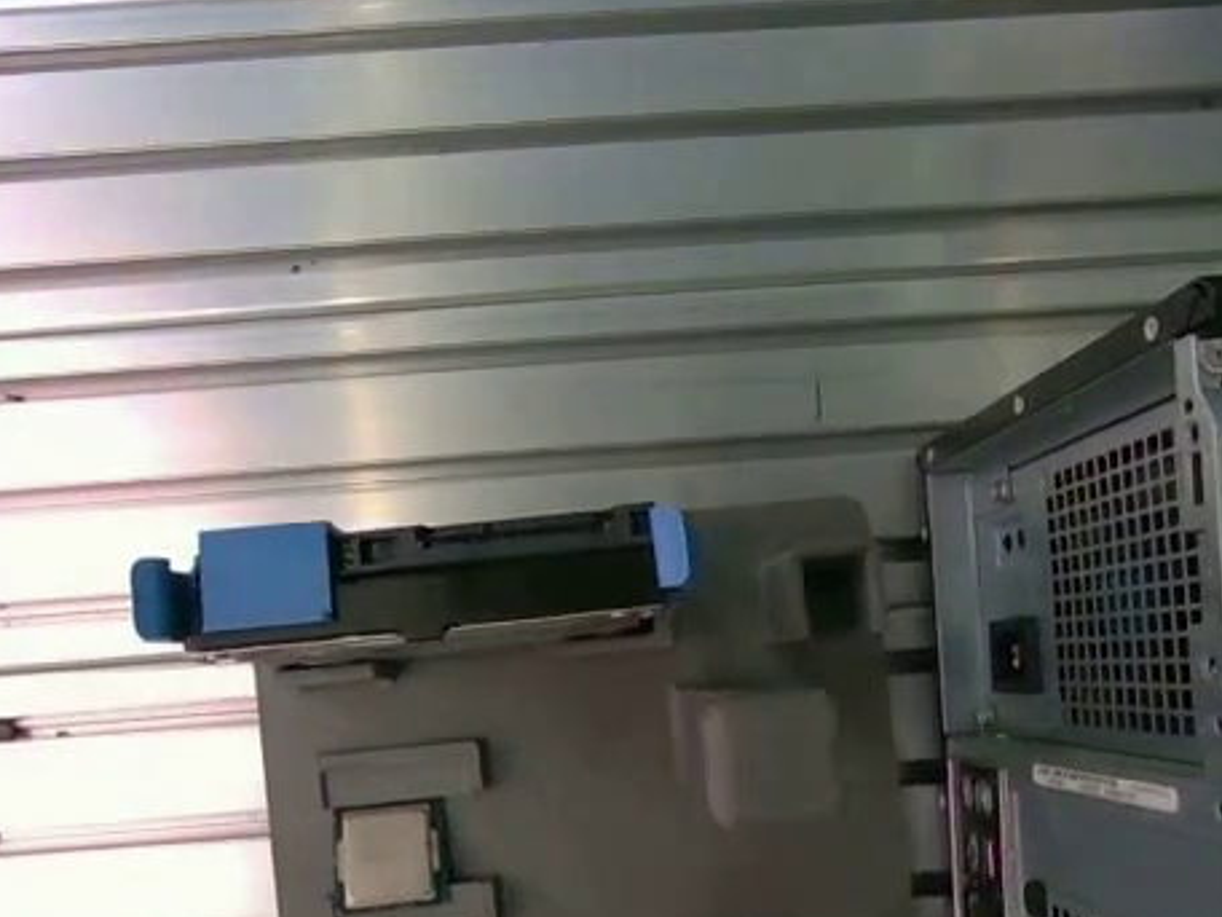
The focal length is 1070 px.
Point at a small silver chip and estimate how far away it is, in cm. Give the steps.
Location: (389, 848)
Edges: (339, 861), (438, 852)
Size in the image = √((438 − 339)² + (861 − 852)²) = 99 px
Real size ≈ 3.3 cm
Distance from the camera = focal length × real size ÷ size in the image = 1070 × 3.3 ÷ 99 = 35.7 cm
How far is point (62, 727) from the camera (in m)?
0.374
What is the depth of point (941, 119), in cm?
38.9
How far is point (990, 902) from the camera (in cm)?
33.4
